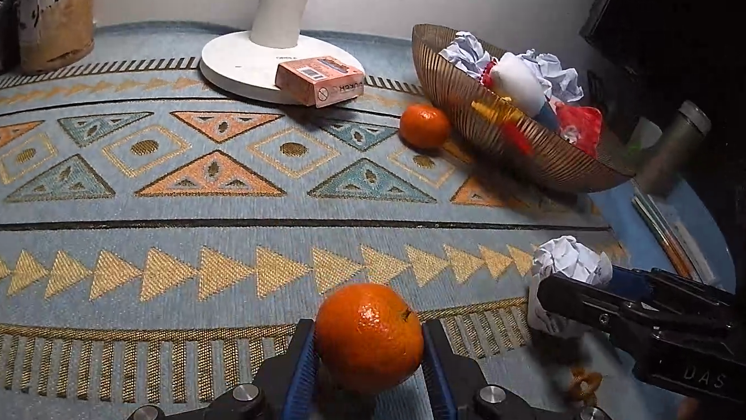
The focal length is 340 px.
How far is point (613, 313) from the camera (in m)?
0.117
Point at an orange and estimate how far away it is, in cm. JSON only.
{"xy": [369, 337], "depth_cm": 9.9}
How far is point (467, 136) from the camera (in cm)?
26.2
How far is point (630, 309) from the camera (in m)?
0.110
